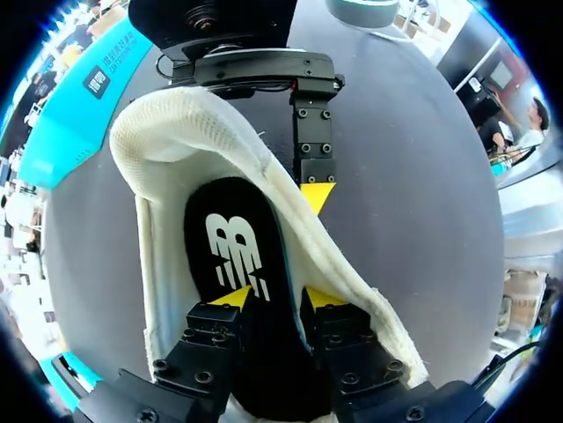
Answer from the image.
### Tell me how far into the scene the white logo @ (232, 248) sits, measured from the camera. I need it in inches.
The white logo @ (232, 248) appears at a camera distance of 4.5 in.

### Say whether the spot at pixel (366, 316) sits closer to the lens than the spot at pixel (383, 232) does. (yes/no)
yes

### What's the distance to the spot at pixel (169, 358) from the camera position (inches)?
The depth of the spot at pixel (169, 358) is 1.8 in.

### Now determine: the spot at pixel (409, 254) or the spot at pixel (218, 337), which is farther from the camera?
Comparing the spot at pixel (218, 337) and the spot at pixel (409, 254), the more distant object is the spot at pixel (409, 254).

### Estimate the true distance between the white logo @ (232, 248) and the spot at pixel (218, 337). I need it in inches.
The distance separating the white logo @ (232, 248) and the spot at pixel (218, 337) is roughly 2.3 in.

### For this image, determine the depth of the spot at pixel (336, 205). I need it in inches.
The range from the camera to the spot at pixel (336, 205) is 5.8 in.

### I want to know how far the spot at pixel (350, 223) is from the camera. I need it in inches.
The spot at pixel (350, 223) has a depth from the camera of 5.7 in.

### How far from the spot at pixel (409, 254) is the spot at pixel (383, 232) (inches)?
The distance from the spot at pixel (383, 232) to the spot at pixel (409, 254) is 1.4 in.

